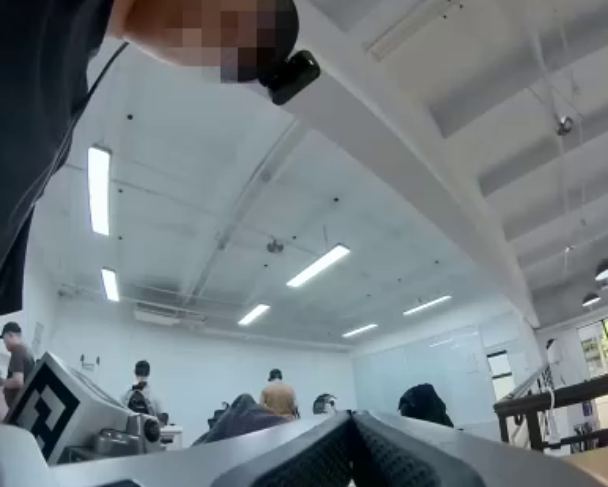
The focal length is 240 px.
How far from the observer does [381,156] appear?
1065 mm

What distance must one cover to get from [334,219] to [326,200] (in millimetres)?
403

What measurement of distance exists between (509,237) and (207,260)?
5.310 m

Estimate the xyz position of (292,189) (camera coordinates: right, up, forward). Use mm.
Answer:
(-157, 683, 3084)

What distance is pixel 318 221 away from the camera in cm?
354.9

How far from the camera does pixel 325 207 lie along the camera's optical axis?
3321 millimetres

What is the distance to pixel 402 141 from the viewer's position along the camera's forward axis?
3.264 ft

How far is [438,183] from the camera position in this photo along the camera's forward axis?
3.813ft

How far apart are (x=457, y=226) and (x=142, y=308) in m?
5.344

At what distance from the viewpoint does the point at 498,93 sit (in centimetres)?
176.1

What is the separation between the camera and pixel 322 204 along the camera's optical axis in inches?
129.22

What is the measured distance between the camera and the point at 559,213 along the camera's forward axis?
271.0 cm

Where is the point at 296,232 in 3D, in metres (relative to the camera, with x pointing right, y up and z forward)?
(-0.113, 0.174, 3.761)

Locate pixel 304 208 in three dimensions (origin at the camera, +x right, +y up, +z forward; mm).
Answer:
(6, 481, 3342)

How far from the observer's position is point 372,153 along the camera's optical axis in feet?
3.458
